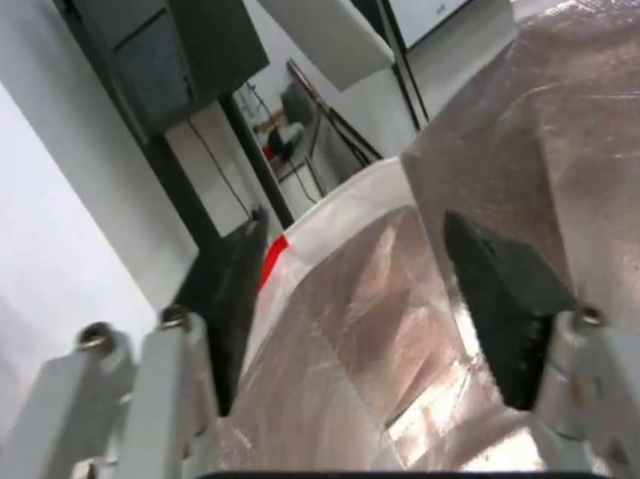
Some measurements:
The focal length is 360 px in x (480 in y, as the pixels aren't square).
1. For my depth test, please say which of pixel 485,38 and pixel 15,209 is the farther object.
Pixel 485,38.
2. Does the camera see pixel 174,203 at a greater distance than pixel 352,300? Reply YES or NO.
YES.
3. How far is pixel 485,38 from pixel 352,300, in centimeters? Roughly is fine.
Approx. 274 centimeters.
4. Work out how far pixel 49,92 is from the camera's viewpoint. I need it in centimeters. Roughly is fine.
Approx. 69 centimeters.
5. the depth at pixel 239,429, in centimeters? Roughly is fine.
Approx. 22 centimeters.
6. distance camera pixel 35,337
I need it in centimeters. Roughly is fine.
Approx. 79 centimeters.
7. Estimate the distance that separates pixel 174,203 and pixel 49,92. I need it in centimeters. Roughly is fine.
Approx. 26 centimeters.
